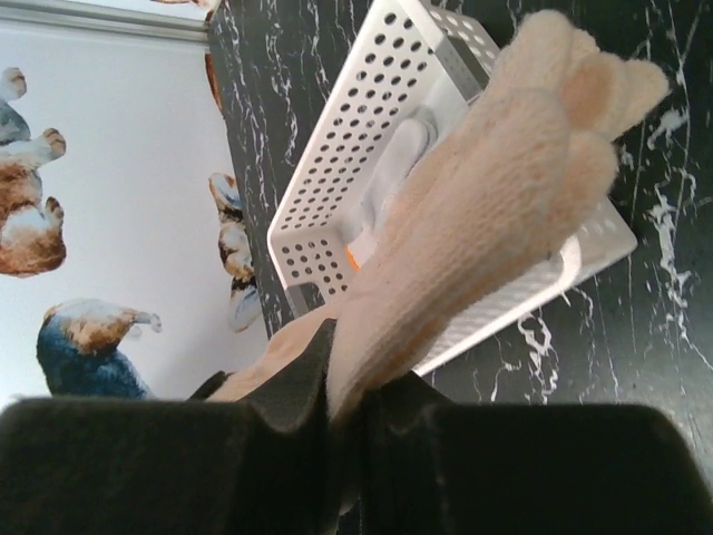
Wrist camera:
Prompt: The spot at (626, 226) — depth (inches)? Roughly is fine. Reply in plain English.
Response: The spot at (626, 226) lies at roughly 10in from the camera.

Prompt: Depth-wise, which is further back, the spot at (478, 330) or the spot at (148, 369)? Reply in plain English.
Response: From the camera's viewpoint, the farther of the spot at (478, 330) and the spot at (148, 369) is the spot at (148, 369).

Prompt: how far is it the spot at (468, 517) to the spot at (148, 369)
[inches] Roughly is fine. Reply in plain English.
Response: A straight line from the spot at (468, 517) to the spot at (148, 369) would be 31in long.

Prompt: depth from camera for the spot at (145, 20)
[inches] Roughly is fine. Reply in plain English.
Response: The image puts the spot at (145, 20) at a depth of 29in.

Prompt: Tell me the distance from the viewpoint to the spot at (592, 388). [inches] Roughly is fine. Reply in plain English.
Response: The image puts the spot at (592, 388) at a depth of 11in.

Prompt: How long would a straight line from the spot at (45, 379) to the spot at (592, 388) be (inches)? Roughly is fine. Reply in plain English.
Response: In the real scene, the spot at (45, 379) and the spot at (592, 388) are separated by 28in, point to point.

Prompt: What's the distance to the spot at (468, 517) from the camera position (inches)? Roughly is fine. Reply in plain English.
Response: Relative to the camera, the spot at (468, 517) sits at a depth of 1in.

